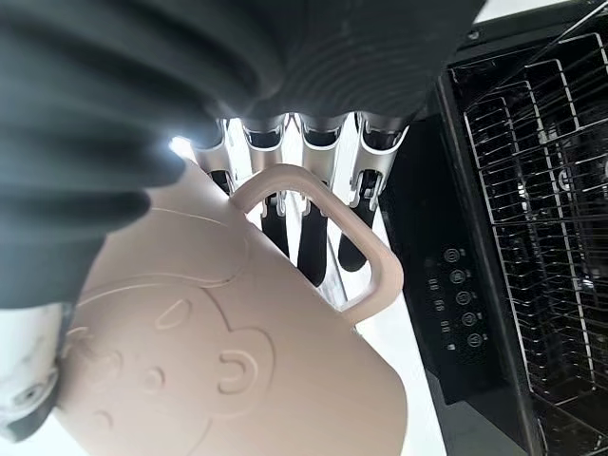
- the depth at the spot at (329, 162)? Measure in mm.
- 134 millimeters
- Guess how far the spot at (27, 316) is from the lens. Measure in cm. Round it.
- 6 centimeters
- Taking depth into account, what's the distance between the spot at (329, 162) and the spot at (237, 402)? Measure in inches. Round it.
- 4 inches
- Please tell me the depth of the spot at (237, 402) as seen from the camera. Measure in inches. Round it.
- 3 inches
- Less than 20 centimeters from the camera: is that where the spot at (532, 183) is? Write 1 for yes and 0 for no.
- 0
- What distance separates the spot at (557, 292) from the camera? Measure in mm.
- 414 millimeters
